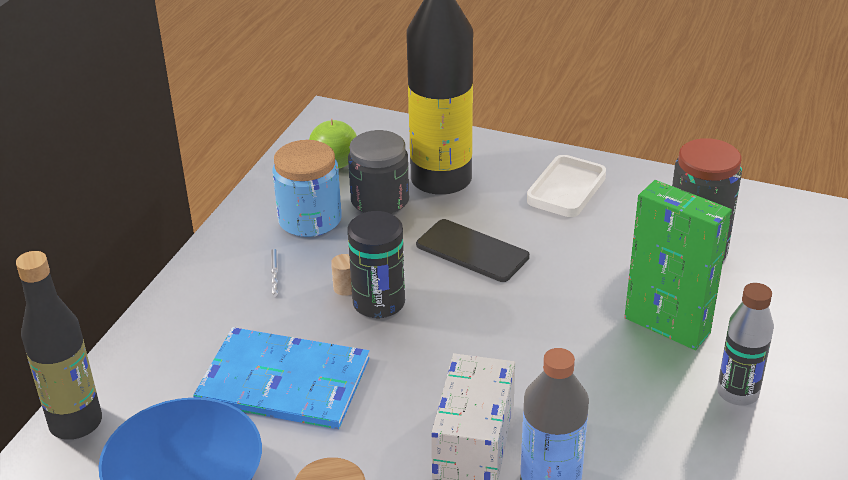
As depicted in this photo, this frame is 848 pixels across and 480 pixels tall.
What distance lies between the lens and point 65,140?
179.9 centimetres

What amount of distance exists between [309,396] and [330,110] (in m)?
0.635

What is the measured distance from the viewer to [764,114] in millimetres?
3056

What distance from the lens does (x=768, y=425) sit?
52.89 inches

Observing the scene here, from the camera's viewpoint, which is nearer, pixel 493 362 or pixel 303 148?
pixel 493 362

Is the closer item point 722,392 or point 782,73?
point 722,392

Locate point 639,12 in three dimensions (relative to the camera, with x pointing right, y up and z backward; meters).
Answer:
(0.623, 0.657, -3.503)

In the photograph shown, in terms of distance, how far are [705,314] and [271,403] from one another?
51.2 centimetres

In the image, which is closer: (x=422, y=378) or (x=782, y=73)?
(x=422, y=378)

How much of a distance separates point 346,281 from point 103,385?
318 mm

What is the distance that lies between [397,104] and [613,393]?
72.33 inches

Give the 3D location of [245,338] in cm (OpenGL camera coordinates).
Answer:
(-21.4, -11.8, -145.3)

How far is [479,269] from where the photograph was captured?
155.7 cm

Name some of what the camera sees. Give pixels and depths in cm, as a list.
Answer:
- cylinder [341, 274]: 151.1 cm
- bottle [56, 354]: 126.9 cm

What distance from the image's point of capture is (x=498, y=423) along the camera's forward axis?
125.6cm

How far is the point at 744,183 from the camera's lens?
1.710 metres

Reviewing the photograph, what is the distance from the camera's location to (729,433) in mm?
1335

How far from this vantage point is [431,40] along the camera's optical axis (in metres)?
1.559
